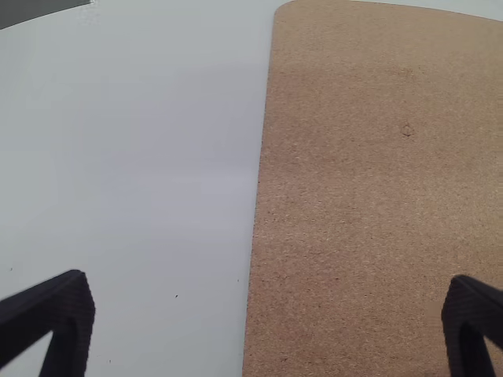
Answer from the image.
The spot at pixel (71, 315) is 8 in above the work surface.
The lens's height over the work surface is 11 in.
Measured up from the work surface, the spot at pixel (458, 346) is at 7 in.
